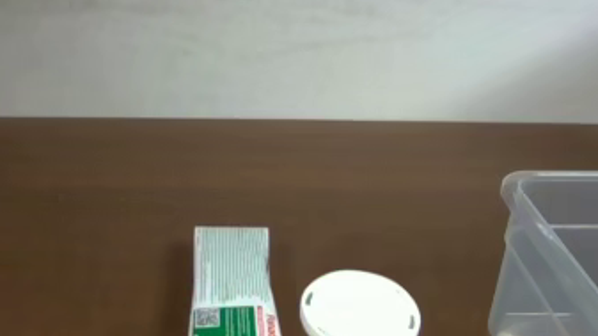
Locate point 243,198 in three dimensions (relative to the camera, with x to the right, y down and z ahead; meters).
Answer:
(-0.047, 0.026, 0.478)

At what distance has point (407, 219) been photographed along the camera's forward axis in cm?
46.6

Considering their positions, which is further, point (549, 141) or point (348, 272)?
point (549, 141)

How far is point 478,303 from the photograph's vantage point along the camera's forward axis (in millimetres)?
381

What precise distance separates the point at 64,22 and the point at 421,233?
397mm

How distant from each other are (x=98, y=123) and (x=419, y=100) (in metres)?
0.343

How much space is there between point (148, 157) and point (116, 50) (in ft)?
0.417

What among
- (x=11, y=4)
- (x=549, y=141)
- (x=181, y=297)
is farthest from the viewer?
(x=549, y=141)

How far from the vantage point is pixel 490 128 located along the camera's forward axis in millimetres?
636

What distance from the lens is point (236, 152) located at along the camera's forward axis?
55.5cm

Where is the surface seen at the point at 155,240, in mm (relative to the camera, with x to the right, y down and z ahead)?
(-107, 54, 418)

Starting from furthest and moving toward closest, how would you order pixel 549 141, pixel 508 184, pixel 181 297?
pixel 549 141 → pixel 181 297 → pixel 508 184

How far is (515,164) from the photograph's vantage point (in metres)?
0.565

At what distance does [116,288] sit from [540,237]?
0.252 metres

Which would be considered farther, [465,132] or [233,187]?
[465,132]

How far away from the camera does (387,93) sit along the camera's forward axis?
62.9cm

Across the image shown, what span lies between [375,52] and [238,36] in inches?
5.53

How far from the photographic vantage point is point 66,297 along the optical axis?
0.355 meters

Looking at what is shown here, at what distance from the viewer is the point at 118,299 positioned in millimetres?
357

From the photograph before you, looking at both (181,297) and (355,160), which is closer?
(181,297)

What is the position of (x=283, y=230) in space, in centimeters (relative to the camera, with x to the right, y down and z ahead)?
(-1.3, 4.8, 44.1)

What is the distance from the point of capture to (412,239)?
1.453 ft

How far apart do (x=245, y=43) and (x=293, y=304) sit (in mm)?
313
